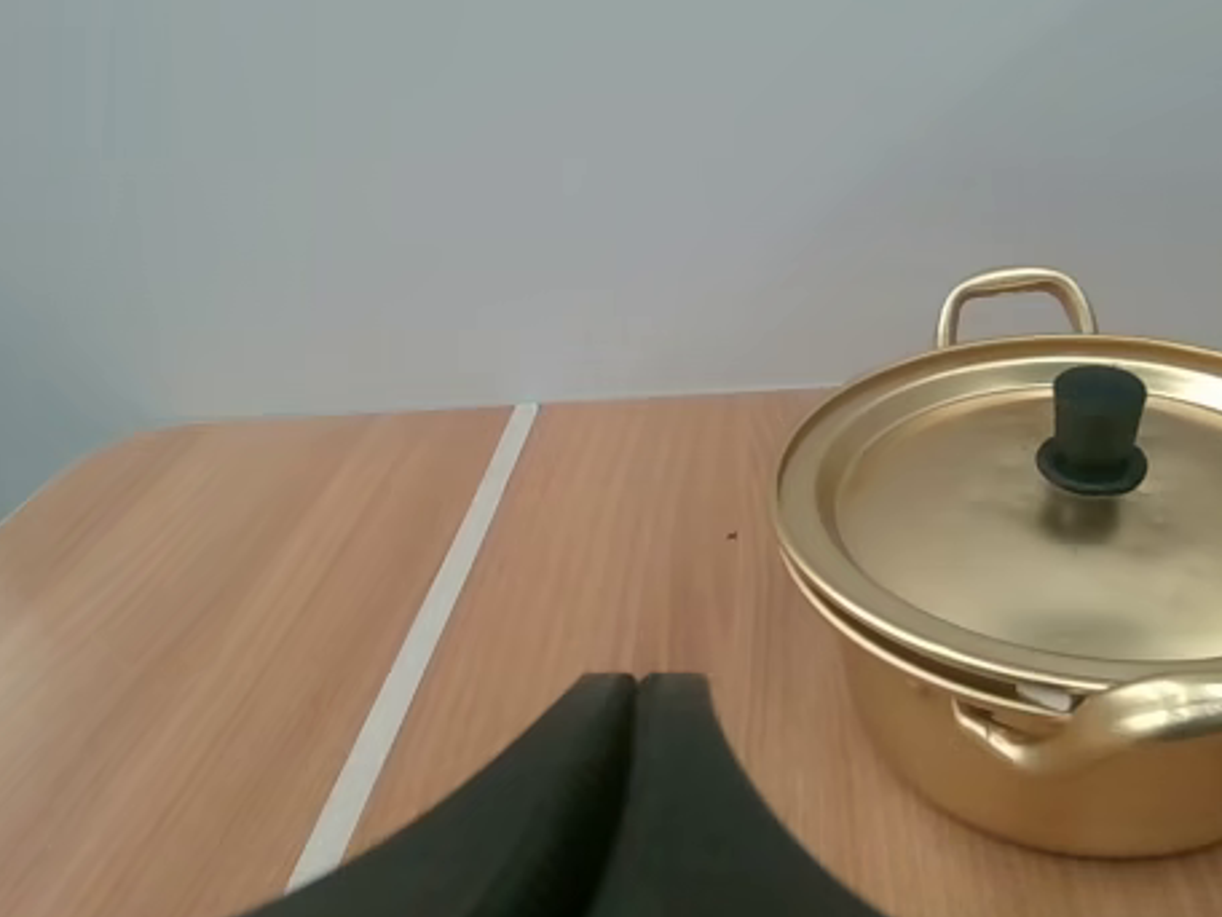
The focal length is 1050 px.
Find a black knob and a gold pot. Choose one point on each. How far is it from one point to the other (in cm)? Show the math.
Black knob: at (1094, 459), depth ≈ 26.4 cm
Gold pot: at (1113, 639), depth ≈ 22.5 cm
Gap across the image ≈ 4.0 cm
Depth gap = 26.4 - 22.5 = 3.9 cm
Distance = √(gap across the image² + depth gap²) = √(4.0² + 3.9²) = 5.6 cm
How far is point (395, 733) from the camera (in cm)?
32.0
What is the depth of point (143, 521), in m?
0.442
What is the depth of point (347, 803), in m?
0.297
